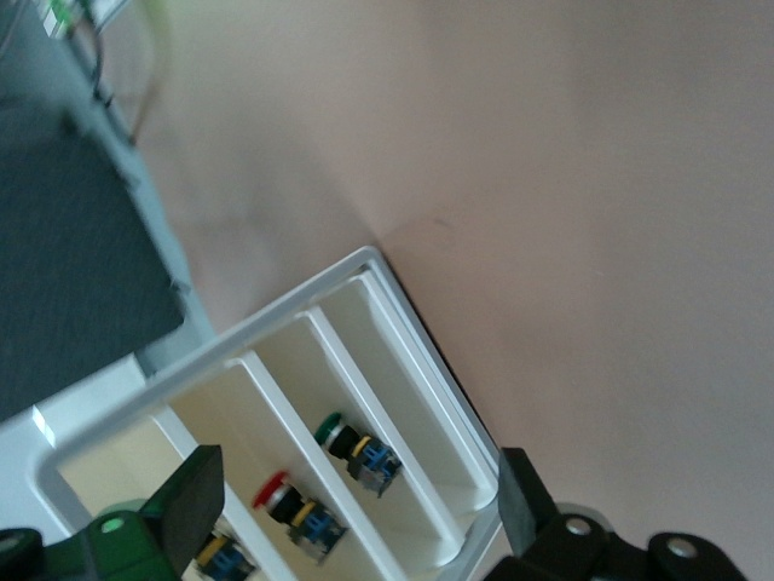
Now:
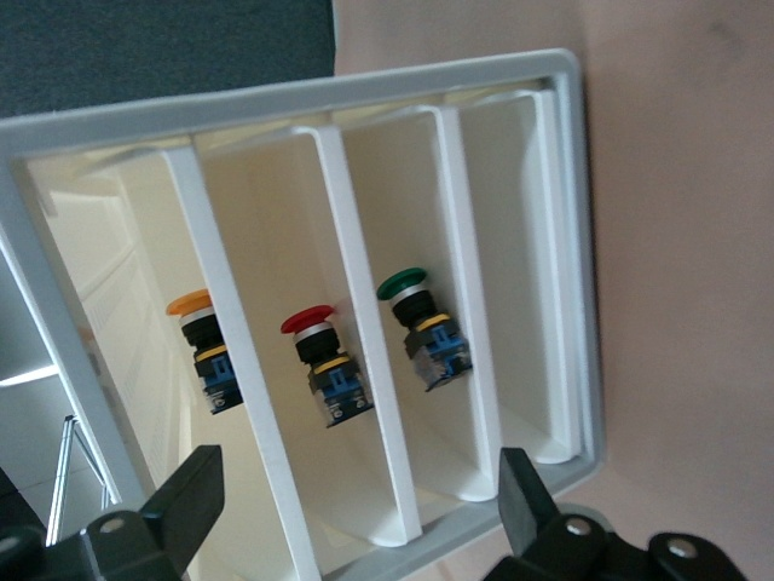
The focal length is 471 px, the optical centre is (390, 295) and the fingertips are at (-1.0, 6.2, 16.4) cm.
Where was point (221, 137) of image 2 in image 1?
[181, 390]
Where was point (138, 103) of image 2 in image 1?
[130, 397]
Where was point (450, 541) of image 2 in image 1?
out of view
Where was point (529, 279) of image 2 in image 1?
[409, 385]
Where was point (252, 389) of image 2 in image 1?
[264, 552]
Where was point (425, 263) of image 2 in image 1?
[337, 407]
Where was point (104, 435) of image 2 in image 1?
out of view
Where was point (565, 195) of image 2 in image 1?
[406, 325]
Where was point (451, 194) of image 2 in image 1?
[336, 356]
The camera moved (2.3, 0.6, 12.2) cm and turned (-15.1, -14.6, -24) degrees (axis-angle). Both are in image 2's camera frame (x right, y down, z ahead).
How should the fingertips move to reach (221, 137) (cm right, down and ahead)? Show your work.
Match in image 1: (181, 390)
Lens distortion: small
With the camera's turn undone = (181, 390) rotated by (15.1, 14.6, 24) degrees = (316, 203)
Shift in x = 316 − 221 = 95 px
Pixels from centre = 316 − 390 = -74 px
Depth = (focal length × move right − pixels from centre × move ahead) / shift = (471 × 2.3 − (-74) × 12.2) / 95 = (1083.3 − (-902.8)) / 95 = 1986.1 / 95 = 20.9 cm
Right of the camera = (x − centre x) × depth / focal length = (221 − 390) × 20.9 / 471 = -7.5 cm
Down from the camera = (y − centre y) × depth / focal length = (137 − 295) × 20.9 / 471 = -7.0 cm
From the fingertips = (right, down, depth) − fingertips = (-7.5, -7.0, 20.9) − (-1.0, 6.2, 16.4) = (-6.5, -13.2, 4.5) cm
Would the fingertips close on that exact spot? no
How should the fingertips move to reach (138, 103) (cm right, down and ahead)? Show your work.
Match in image 1: (130, 397)
Lens distortion: small
With the camera's turn undone = (130, 397) rotated by (15.1, 14.6, 24) degrees = (274, 190)
Shift in x = 274 − 138 = 136 px
Pixels from centre = 274 − 390 = -116 px
Depth = (focal length × move right − pixels from centre × move ahead) / shift = (471 × 2.3 − (-116) × 12.2) / 136 = (1083.3 − (-1415.2)) / 136 = 2498.5 / 136 = 18.4 cm
Right of the camera ≈ -10.0 cm
Down from the camera ≈ -7.6 cm
From the fingertips = (right, down, depth) − fingertips = (-10.0, -7.6, 18.4) − (-1.0, 6.2, 16.4) = (-9.0, -13.8, 2.0) cm
Would the fingertips close on that exact spot? no
